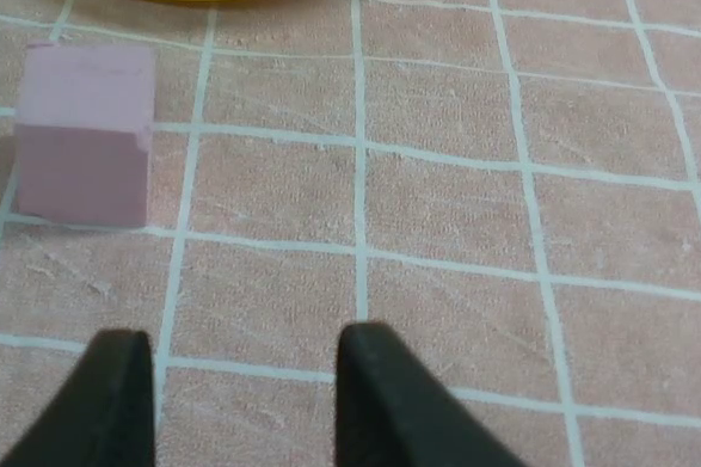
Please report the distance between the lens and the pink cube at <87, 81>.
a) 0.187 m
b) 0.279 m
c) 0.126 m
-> b
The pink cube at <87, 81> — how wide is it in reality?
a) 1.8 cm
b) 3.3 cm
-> b
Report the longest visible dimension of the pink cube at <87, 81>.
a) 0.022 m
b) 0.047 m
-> b
